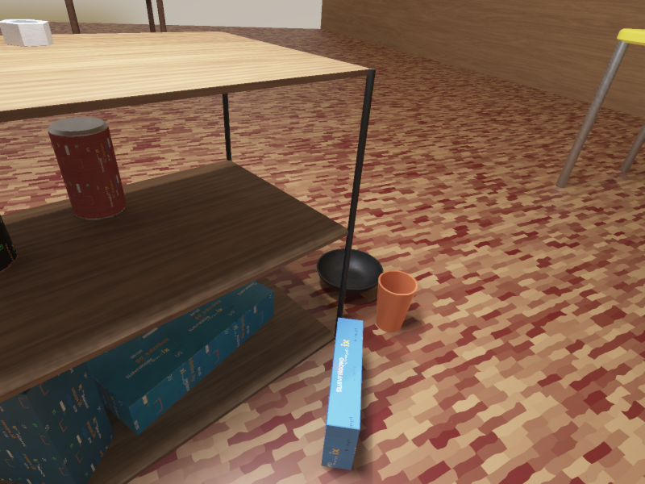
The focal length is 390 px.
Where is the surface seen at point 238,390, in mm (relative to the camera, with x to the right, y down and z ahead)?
(-122, 216, 571)

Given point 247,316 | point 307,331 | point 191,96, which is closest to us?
point 191,96

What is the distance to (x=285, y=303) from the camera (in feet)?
2.395

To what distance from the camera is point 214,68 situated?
0.380 m

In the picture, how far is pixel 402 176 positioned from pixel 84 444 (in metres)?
1.084

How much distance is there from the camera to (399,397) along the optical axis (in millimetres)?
589

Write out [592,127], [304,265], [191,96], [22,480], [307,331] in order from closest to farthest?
[191,96] → [22,480] → [307,331] → [304,265] → [592,127]

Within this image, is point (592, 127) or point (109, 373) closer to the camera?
point (109, 373)

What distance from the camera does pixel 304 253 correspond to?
0.505 meters

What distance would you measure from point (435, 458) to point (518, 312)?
1.219 feet

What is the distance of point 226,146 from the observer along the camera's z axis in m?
0.717

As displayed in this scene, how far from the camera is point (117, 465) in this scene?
47.4 cm

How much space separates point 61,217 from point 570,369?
2.677 ft

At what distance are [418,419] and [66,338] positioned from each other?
453mm

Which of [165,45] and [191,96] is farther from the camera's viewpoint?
[165,45]

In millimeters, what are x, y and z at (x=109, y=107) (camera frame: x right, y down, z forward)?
(-148, -93, 273)

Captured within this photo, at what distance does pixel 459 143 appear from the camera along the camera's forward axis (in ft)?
5.221

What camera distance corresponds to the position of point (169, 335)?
1.876ft

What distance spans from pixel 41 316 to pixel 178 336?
0.210 meters

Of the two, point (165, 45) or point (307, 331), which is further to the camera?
point (307, 331)

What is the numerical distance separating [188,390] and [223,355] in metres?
0.071

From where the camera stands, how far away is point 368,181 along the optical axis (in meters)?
1.223

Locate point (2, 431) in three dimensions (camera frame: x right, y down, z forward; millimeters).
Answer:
(-315, 186, 387)
